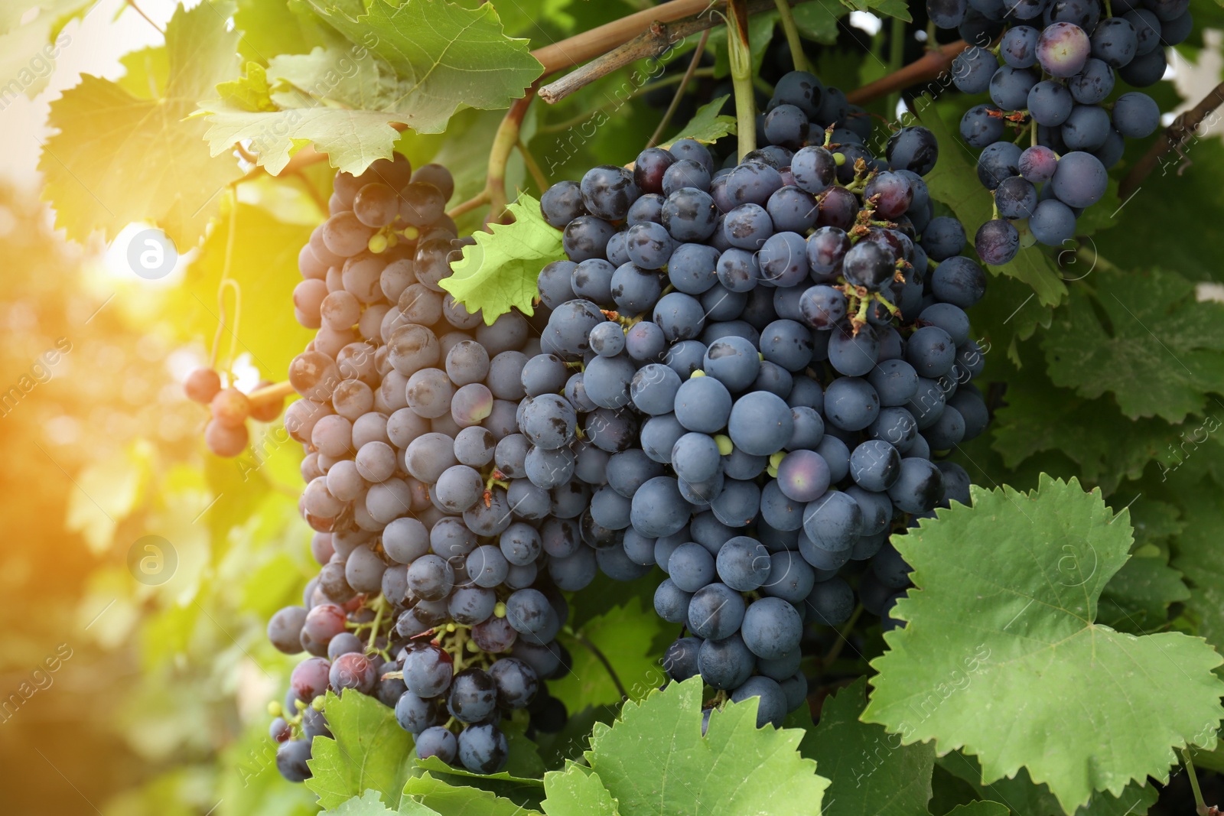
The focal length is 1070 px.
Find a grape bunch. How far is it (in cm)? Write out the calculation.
Position in the image: (750, 381)
Edges: (697, 674), (805, 73)
Size in pixels = sqrt((805 - 697)^2 + (674 - 73)^2) = 611 px
Real size: about 17.7 cm
Depth = focal length * real size / size in pixels = 1070 * 17.7 / 611 = 31.0 cm
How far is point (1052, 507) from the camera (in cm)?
31.4
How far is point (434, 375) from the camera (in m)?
0.337
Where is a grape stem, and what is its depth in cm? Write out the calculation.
Position in the image: (505, 154)
Edges: (487, 219), (528, 88)
Size in pixels = sqrt((528 - 487)^2 + (219 - 88)^2) = 137 px
Real size: about 4.7 cm
Depth = focal length * real size / size in pixels = 1070 * 4.7 / 137 = 36.7 cm
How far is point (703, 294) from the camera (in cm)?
31.2
